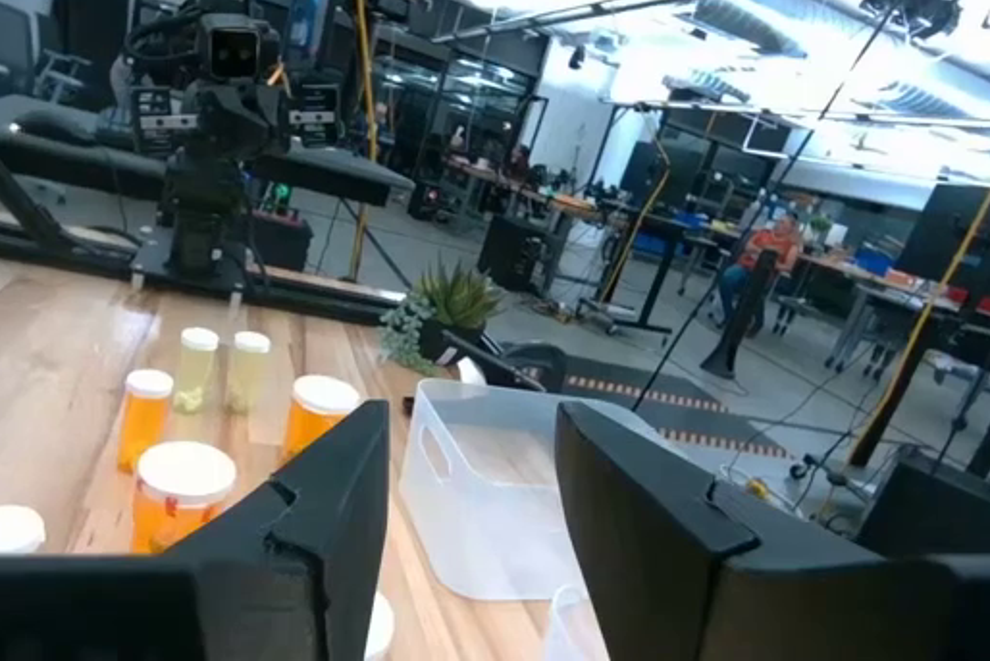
Operator: Relative to where the hand is now, is the white cap at pixel (4, 528) left or right? Tell me briefly.
Robot: I'd say left.
Operator: What's the distance from my viewpoint to the white cap at pixel (4, 528)? Round it. Tell me briefly.
Robot: About 24 cm from the camera.
Operator: In the wrist camera image, does the gripper need to move up or down to point straight at the white cap at pixel (4, 528)? Tell me briefly.
Robot: I'd say down.
